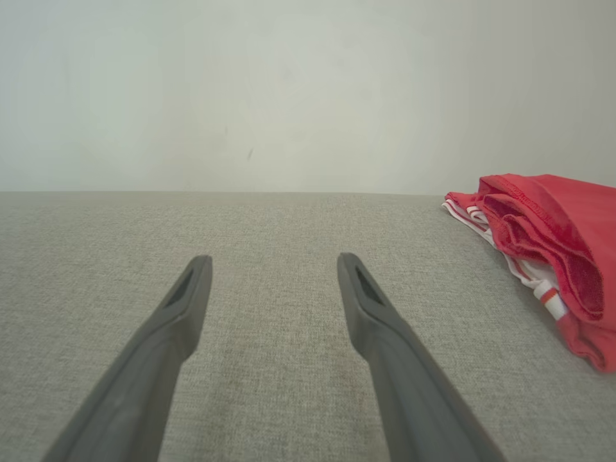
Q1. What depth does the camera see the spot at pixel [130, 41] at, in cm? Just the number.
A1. 42.8

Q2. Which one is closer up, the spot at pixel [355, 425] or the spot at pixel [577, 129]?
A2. spot at pixel [355, 425]

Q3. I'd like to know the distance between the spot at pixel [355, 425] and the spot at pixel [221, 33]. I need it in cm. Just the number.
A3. 47.6

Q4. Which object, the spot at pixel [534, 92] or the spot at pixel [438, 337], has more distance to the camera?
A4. spot at pixel [534, 92]

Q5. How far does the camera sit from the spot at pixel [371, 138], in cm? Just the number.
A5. 47.5

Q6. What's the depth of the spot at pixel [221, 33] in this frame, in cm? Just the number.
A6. 42.2

